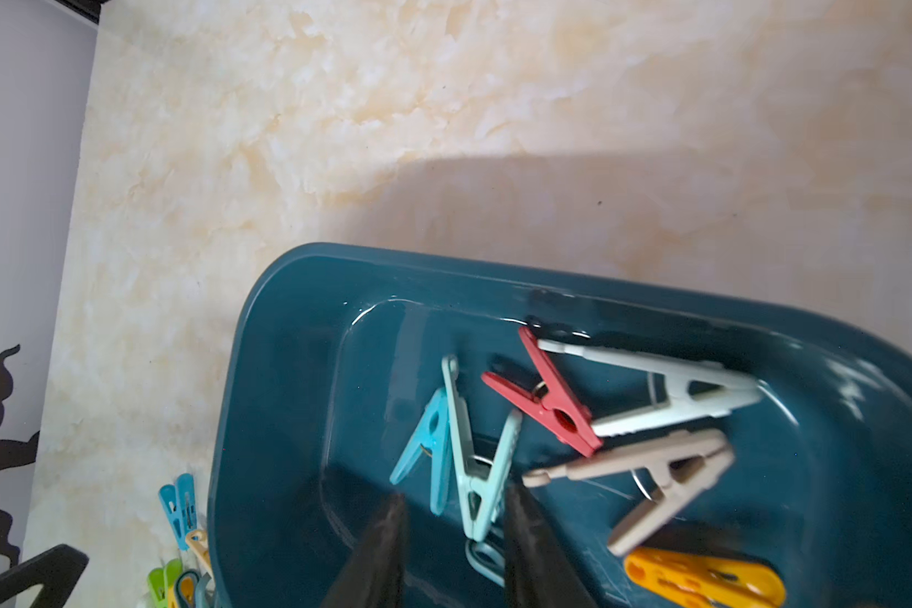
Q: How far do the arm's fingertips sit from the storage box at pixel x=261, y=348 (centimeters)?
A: 13.4 centimeters in a straight line.
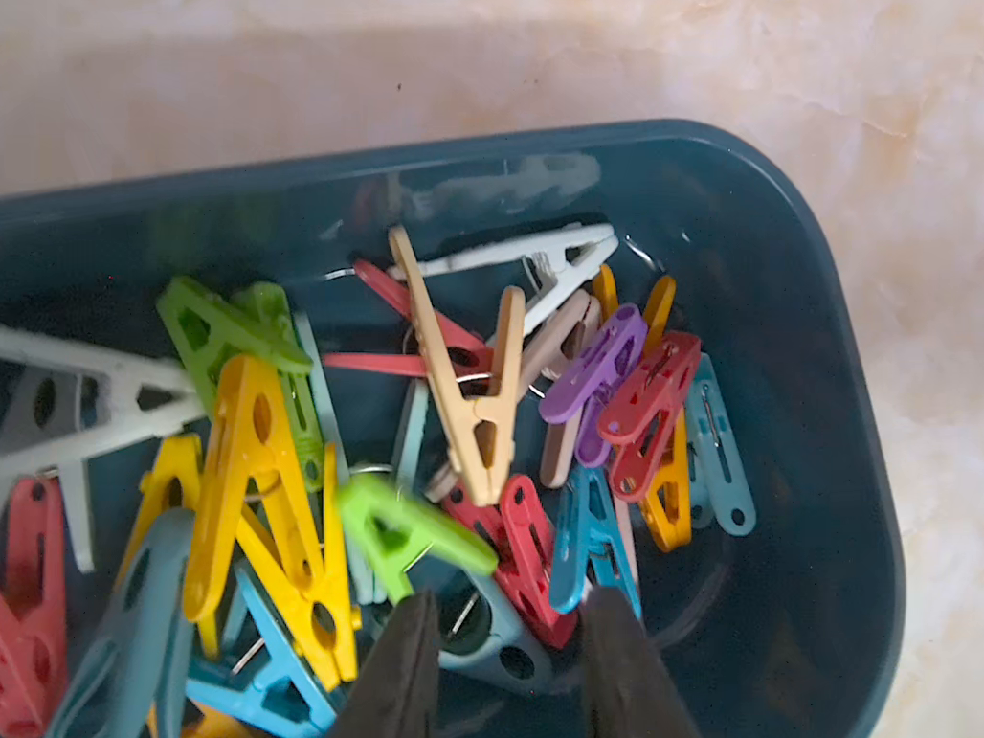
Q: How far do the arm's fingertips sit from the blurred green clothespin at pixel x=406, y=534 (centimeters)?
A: 8.6 centimeters in a straight line.
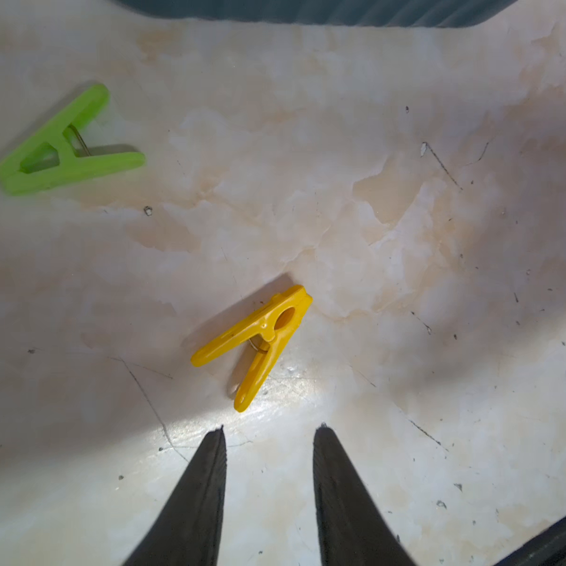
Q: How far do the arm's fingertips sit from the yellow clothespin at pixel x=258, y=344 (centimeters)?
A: 4.7 centimeters in a straight line.
